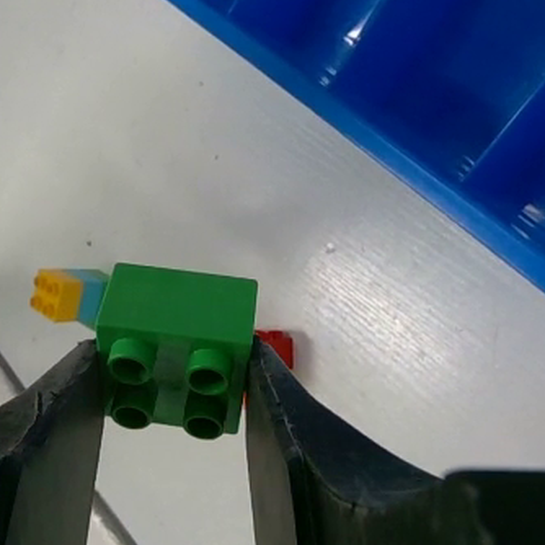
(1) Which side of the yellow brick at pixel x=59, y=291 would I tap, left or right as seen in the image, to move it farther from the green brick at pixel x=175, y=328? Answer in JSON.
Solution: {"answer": "right"}
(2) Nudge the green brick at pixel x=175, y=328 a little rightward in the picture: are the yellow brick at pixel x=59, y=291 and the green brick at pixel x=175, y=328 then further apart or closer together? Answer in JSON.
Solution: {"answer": "further apart"}
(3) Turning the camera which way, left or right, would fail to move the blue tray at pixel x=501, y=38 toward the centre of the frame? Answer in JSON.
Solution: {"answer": "left"}
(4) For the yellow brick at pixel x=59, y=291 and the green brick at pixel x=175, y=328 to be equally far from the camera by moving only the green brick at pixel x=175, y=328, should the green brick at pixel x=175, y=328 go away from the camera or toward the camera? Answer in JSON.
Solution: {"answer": "away from the camera"}
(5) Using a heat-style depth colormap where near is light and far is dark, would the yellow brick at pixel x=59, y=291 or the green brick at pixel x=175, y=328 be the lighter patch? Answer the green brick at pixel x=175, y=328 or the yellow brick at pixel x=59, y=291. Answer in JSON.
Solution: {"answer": "the green brick"}
